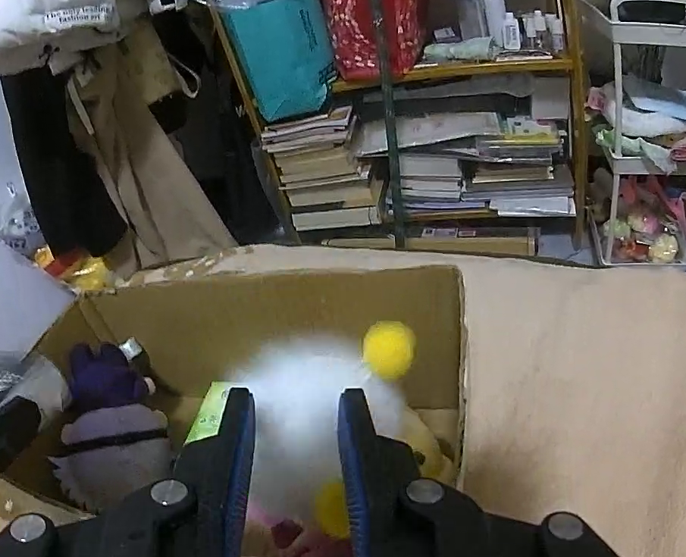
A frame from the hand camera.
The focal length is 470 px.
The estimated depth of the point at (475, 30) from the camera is 82 centimeters.
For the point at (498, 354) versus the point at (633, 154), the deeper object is the point at (633, 154).
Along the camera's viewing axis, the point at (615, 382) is 26 centimeters out.
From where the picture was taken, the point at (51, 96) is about 75 centimeters away.
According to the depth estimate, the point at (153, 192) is 98 centimeters from the camera.
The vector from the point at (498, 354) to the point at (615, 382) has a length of 8 centimeters.
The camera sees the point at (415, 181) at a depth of 96 centimeters.
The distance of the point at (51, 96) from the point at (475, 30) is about 85 centimeters.
